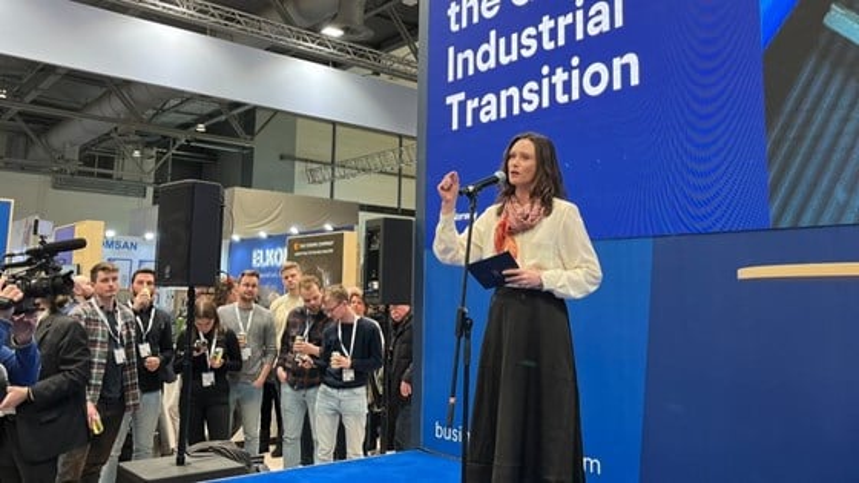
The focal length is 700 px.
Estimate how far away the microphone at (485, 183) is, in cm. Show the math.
Opposite edges: (460, 194), (505, 173)
Physical size parallel to the image plane ~ 14.3 cm
Size in the image = sqrt((505 - 460)**2 + (194 - 173)**2) = 50 px
Distance from the camera = focal length * physical size / size in the image = 700 * 14.3 / 50 = 200.2 cm
